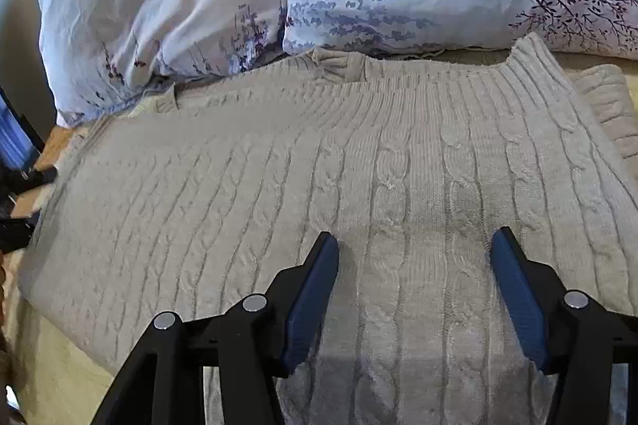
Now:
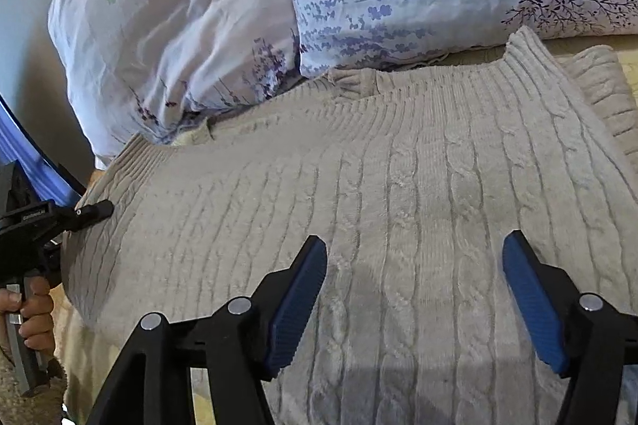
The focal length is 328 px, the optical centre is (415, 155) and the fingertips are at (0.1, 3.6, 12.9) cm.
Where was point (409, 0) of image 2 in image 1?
out of view
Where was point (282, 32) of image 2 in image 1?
[269, 2]
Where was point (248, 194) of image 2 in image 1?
[207, 173]
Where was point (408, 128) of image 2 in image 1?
[398, 122]
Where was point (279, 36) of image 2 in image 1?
[265, 5]
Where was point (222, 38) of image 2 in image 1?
out of view
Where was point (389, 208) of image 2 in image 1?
[373, 212]
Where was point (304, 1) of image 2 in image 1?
out of view
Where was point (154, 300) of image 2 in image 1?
[95, 281]
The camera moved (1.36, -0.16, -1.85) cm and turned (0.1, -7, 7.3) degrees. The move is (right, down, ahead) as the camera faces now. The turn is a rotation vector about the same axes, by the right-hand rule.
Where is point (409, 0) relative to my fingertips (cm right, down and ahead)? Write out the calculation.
Same point in image 1: out of view, so can't triangulate
Depth ~ 19.9 cm
Right of the camera ~ -0.4 cm
Down from the camera ~ -10.2 cm
Offset = (right, down, depth) - fingertips = (-0.4, -10.2, 19.9) - (0.1, 3.6, 12.9) = (-0.5, -13.8, 7.0) cm
If I closed now, would that point be between the fingertips? no
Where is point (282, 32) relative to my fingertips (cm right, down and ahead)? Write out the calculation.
Same point in image 1: (269, 2)
Lens distortion: too large to triangulate
Depth ~ 26.5 cm
Right of the camera ~ -12.1 cm
Down from the camera ~ -11.1 cm
Offset = (right, down, depth) - fingertips = (-12.1, -11.1, 26.5) - (0.1, 3.6, 12.9) = (-12.2, -14.7, 13.6) cm
If I closed now, would that point be between the fingertips? no
